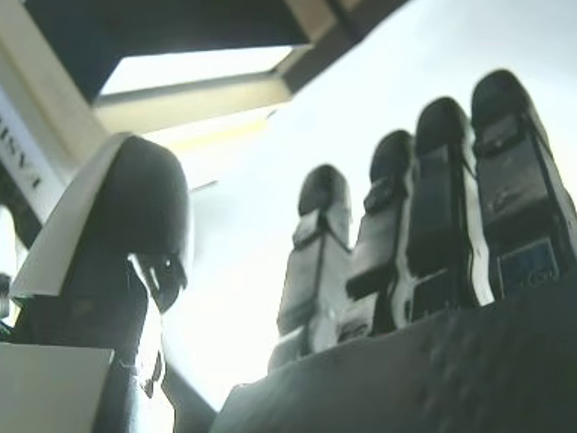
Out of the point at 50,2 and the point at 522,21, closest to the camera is the point at 50,2.
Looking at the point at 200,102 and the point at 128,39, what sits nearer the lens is the point at 128,39.
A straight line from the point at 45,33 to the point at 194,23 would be 6.5 centimeters long.
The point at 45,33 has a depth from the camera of 23.0 centimeters.
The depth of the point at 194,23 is 25.3 centimeters.
